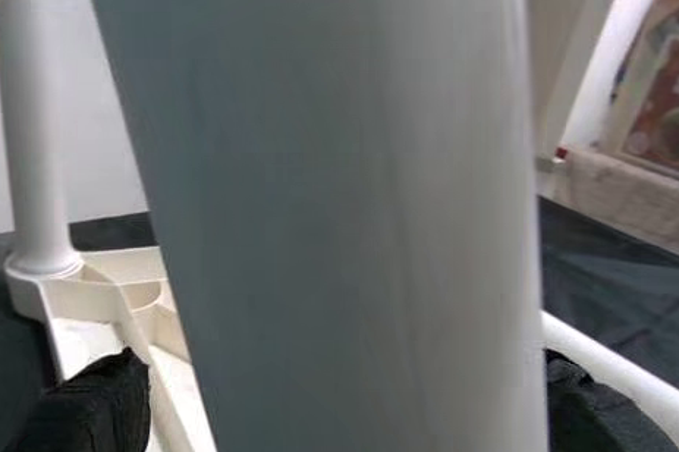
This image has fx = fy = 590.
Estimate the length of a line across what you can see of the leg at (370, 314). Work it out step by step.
Physical span ≈ 3.7 cm
Edge pixels: (183, 323), (539, 306)
Span in pixels = √((539 - 183)² + (323 - 306)²) = 356 px
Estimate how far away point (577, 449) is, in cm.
7.5
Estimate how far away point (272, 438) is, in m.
0.06
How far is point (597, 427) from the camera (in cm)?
7.2
